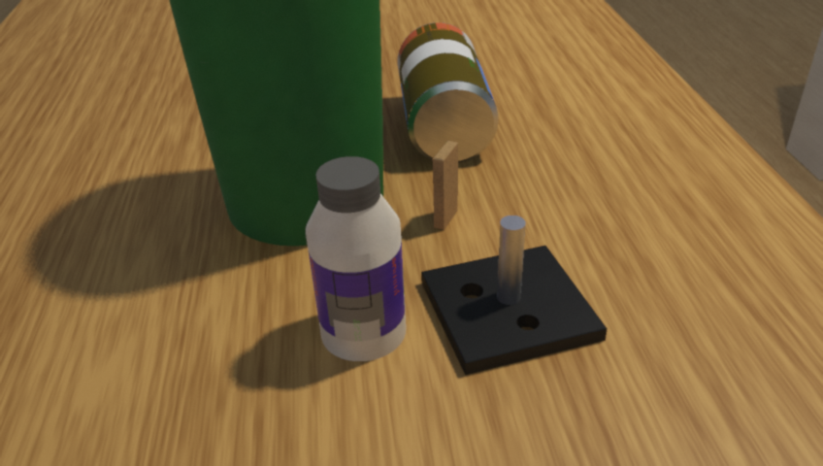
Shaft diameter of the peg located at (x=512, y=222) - 1.3 cm
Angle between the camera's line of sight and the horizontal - 36°
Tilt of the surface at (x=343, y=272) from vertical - 1°
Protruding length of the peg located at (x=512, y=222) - 5.2 cm
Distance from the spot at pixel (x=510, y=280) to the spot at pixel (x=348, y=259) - 9.7 cm
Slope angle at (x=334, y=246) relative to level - 62°
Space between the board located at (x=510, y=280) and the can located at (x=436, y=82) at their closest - 11.6 cm
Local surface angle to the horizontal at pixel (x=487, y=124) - 90°
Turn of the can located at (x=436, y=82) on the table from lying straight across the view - 85°
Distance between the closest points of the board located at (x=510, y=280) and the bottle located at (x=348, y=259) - 1.9 cm
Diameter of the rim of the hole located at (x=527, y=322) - 1.2 cm
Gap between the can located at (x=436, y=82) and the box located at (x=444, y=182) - 5.5 cm
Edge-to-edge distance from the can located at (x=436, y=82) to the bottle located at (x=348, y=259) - 14.9 cm
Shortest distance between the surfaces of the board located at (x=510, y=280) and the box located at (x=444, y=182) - 4.6 cm
